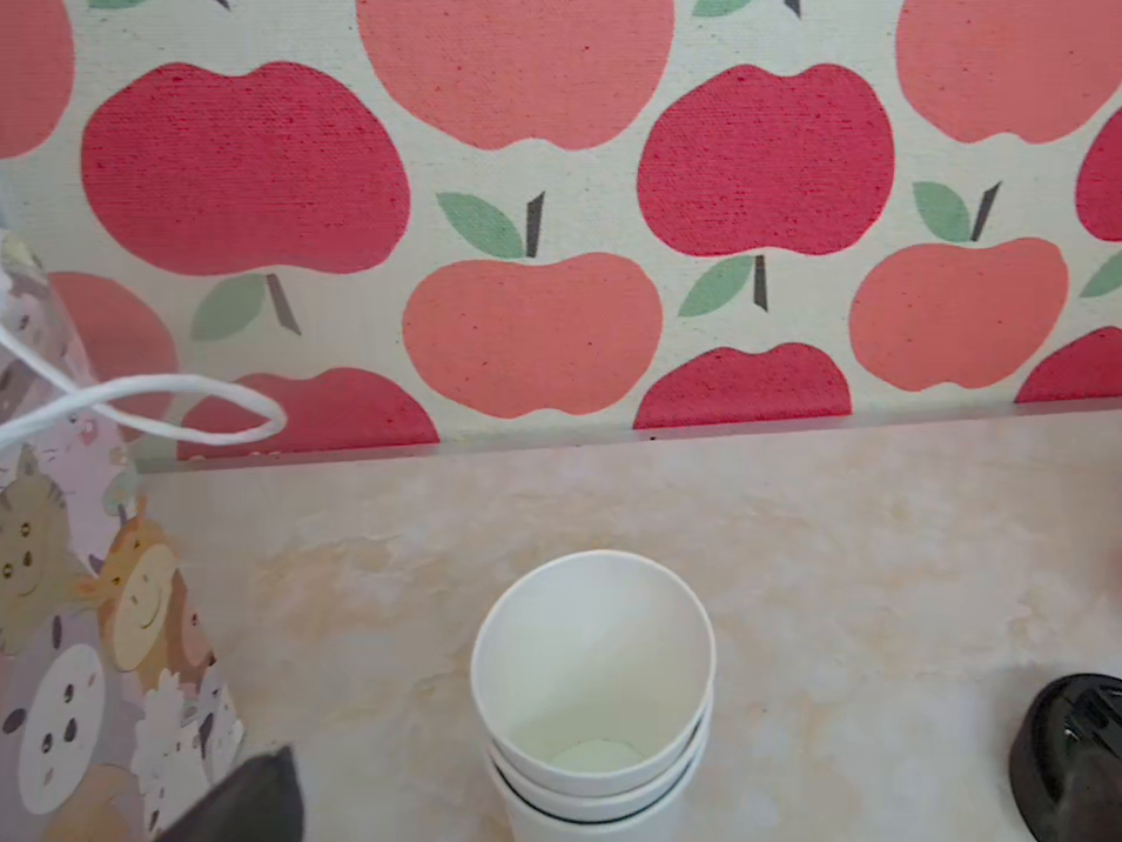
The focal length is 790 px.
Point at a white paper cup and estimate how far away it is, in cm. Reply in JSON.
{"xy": [597, 654], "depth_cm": 32.2}
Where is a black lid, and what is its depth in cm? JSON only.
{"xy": [1090, 708], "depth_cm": 39.5}
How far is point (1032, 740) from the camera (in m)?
0.396
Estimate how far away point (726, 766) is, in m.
0.402
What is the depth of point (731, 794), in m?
0.392
